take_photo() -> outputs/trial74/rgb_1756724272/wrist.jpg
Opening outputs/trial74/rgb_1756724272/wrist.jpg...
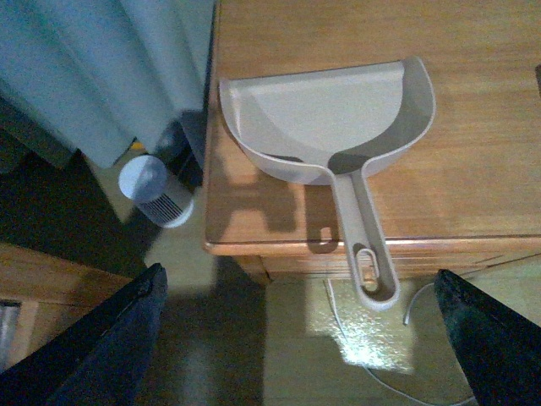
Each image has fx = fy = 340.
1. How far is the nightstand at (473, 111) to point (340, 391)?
Roughly 24 in
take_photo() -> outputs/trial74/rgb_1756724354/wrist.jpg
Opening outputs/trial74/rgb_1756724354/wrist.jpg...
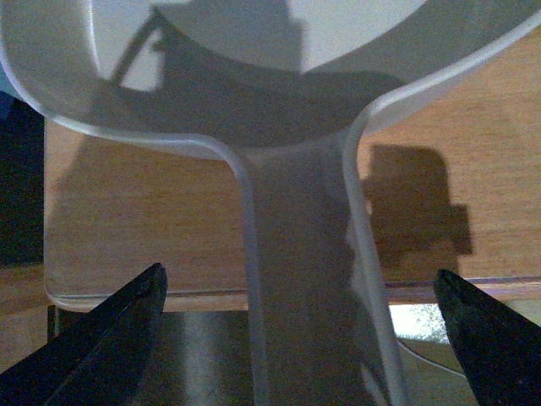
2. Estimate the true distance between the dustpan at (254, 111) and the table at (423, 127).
Roughly 3 in
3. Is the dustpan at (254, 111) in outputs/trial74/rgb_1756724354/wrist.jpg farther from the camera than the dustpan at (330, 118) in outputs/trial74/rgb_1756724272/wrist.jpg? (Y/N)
N
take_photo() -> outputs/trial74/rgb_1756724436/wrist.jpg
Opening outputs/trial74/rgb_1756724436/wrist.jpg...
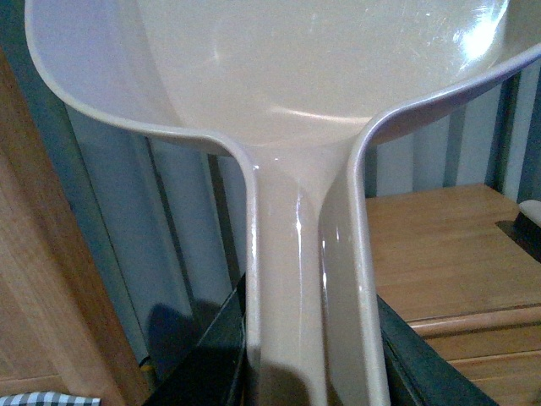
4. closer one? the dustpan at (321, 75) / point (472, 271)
The dustpan at (321, 75)
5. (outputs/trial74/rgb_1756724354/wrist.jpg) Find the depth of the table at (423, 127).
Roughly 6 in
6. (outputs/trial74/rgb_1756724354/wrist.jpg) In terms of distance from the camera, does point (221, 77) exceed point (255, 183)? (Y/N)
Y
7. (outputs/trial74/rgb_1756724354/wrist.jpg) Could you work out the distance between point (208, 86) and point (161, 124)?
Roughly 1 in
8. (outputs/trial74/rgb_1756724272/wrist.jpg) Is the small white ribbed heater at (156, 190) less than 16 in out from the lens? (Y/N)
N
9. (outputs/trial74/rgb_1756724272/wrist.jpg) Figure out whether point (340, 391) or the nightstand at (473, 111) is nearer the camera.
The nightstand at (473, 111)
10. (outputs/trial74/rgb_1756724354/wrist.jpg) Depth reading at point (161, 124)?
Roughly 6 in
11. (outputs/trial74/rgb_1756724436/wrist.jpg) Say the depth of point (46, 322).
Roughly 14 in
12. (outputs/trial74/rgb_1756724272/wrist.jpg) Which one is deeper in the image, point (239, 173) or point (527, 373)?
Point (239, 173)
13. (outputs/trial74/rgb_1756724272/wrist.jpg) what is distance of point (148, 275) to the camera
Roughly 4 in
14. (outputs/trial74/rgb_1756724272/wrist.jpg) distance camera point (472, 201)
Roughly 14 in
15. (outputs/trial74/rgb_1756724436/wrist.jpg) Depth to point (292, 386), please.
Roughly 3 in
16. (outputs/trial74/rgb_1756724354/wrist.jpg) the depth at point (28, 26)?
Roughly 6 in
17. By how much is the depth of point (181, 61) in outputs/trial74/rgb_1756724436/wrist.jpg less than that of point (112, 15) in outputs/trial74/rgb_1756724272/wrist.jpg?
13 in
